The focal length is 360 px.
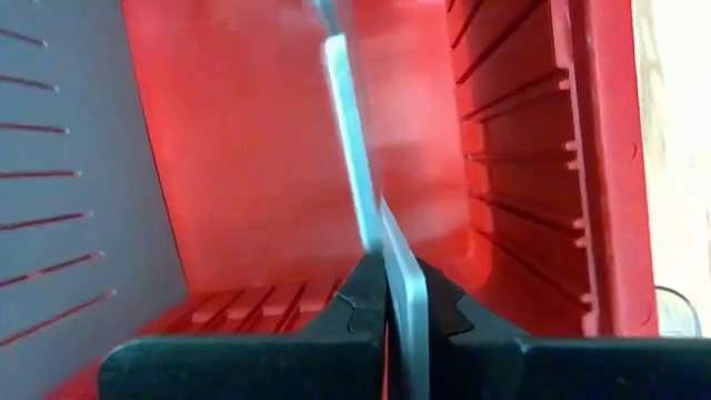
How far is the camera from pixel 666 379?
3.6 cm

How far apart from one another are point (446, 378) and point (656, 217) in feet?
1.243

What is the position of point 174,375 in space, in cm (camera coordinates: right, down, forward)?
(-1.8, 1.7, 3.4)

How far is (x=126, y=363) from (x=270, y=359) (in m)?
0.014

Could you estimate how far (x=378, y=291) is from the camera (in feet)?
0.245

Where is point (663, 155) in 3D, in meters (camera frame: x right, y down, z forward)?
(0.281, -0.044, 0.327)

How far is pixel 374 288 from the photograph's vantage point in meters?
0.076

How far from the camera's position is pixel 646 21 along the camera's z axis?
31.7cm

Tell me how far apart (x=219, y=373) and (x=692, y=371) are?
0.046 m

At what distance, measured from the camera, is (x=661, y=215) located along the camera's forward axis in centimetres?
33.1

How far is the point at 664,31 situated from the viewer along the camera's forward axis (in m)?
0.316

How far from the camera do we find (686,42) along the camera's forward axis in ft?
1.037

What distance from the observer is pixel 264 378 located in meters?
0.035

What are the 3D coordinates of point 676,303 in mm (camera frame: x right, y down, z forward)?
(301, 95, 337)

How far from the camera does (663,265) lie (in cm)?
33.4

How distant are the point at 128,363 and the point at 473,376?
0.041 metres

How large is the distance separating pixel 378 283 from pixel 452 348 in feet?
0.083
